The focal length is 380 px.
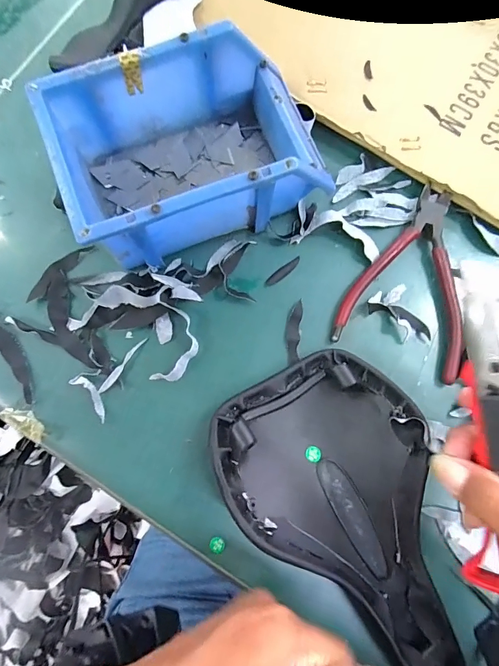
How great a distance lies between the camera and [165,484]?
0.265 meters

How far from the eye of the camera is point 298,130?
0.284 m

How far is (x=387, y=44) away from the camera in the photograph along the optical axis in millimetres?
322

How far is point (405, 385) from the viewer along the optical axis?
286 millimetres

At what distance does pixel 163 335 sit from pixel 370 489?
0.592 ft

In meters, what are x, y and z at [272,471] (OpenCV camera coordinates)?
(0.015, 0.090, 0.245)

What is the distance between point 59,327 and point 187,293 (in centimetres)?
10.3

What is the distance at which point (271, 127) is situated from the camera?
29.9cm

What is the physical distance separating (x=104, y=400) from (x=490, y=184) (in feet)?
1.125

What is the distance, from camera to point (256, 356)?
287 mm

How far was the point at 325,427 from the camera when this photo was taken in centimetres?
25.7

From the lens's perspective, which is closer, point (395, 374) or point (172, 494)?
point (172, 494)

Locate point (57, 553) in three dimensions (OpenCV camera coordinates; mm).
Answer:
(-408, 470, 801)

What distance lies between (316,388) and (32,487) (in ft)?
2.560

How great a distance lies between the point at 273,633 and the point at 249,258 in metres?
0.236

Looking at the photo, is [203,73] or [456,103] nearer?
[203,73]

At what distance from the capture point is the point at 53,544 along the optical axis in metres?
0.799

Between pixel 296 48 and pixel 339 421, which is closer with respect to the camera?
pixel 339 421

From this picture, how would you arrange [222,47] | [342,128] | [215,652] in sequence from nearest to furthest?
[215,652], [222,47], [342,128]

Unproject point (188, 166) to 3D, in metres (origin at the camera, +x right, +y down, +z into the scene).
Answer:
(-0.050, -0.136, 0.307)

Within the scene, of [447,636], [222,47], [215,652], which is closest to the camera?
[215,652]

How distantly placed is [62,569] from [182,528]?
726mm

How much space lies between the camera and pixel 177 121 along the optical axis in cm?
30.8
